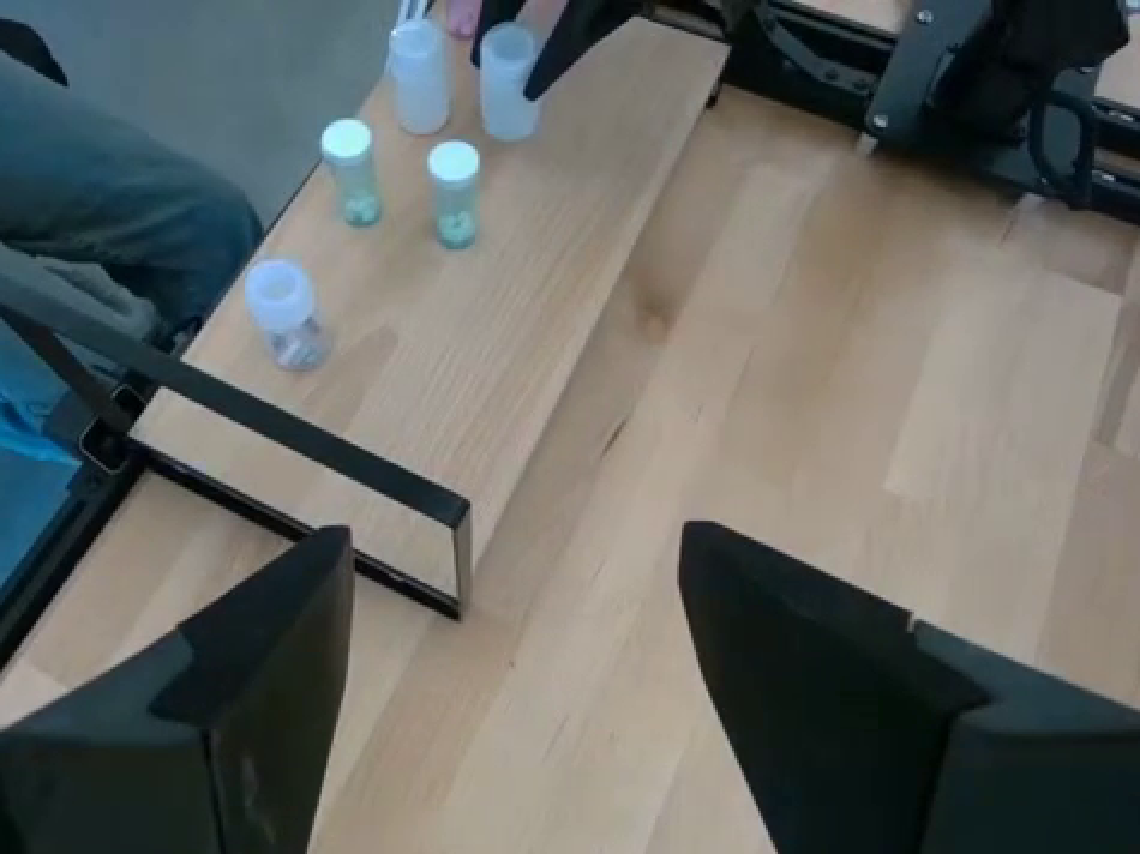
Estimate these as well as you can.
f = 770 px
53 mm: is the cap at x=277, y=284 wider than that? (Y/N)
N
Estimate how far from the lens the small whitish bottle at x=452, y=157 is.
396 mm
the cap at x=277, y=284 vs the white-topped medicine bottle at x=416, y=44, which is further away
the white-topped medicine bottle
